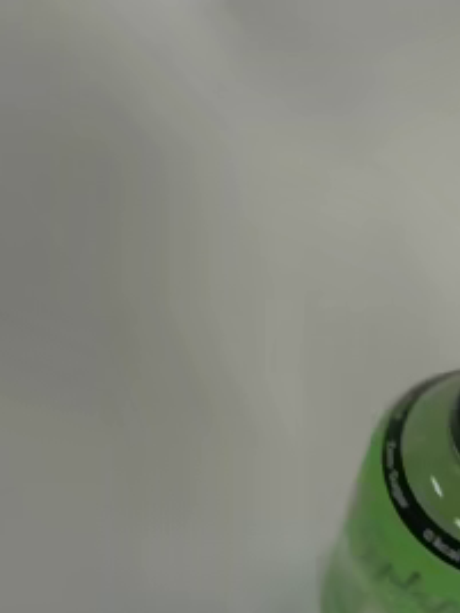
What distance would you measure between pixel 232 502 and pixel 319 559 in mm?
42

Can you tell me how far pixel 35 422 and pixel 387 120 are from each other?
26.1 cm

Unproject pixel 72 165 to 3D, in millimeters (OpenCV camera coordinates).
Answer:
(-88, -79, 493)

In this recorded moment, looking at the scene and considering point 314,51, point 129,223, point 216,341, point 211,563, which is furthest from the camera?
point 314,51

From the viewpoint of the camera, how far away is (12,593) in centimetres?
37.9

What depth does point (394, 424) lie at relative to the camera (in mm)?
249

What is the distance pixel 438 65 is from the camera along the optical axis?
539 mm

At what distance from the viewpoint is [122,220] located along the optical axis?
47.6 centimetres

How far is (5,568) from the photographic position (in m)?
0.384

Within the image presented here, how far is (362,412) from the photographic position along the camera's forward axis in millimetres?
427

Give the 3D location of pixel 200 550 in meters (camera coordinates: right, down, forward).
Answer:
(-0.013, 0.099, 0.393)

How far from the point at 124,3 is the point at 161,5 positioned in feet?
0.079

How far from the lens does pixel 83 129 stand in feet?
1.661

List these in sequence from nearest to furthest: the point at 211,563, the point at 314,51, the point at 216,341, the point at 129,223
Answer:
the point at 211,563
the point at 216,341
the point at 129,223
the point at 314,51

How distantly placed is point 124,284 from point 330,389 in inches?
4.46

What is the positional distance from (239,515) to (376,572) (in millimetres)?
140

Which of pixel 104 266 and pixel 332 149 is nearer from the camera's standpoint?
pixel 104 266

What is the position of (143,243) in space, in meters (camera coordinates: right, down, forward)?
(-0.045, -0.034, 0.469)

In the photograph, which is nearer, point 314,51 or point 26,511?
point 26,511

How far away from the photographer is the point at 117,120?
1.680ft

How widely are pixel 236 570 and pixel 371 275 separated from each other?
159mm

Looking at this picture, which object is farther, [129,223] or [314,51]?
[314,51]

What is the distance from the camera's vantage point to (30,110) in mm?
511
